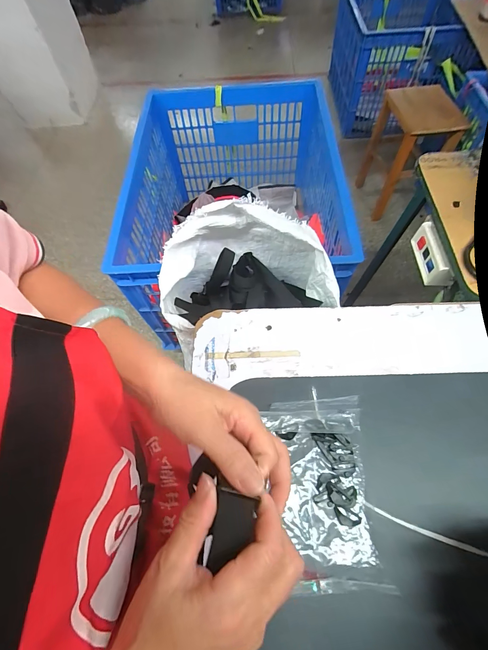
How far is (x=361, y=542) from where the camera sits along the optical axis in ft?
1.07

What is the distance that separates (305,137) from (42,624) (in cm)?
139.9

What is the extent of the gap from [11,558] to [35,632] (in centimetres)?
3.9

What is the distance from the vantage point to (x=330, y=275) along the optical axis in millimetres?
545

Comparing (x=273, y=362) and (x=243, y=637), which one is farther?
(x=273, y=362)

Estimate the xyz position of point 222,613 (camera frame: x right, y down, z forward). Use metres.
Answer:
(-0.012, 0.159, 0.169)

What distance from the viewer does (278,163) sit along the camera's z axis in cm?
129.1

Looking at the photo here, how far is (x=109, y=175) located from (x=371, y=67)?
1.50 meters

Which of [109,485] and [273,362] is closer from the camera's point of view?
[109,485]

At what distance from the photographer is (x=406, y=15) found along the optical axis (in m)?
1.94

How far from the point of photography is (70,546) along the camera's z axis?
0.568 feet

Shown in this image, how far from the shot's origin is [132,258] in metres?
0.84

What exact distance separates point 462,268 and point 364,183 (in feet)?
4.32

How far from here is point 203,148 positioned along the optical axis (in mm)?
1218

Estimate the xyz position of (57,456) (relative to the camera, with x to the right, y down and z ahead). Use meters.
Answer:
(-0.105, 0.074, 0.172)

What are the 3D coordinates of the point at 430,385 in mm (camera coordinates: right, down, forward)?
(247, 80, 406)

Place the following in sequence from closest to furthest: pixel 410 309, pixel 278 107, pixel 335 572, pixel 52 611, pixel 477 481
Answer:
pixel 52 611, pixel 335 572, pixel 477 481, pixel 410 309, pixel 278 107

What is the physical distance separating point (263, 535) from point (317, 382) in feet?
0.80

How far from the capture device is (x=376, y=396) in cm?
40.3

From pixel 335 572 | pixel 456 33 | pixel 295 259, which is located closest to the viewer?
pixel 335 572

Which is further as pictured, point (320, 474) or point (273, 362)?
point (273, 362)

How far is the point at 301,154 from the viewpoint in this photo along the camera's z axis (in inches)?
48.96

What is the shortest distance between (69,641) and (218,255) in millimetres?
633
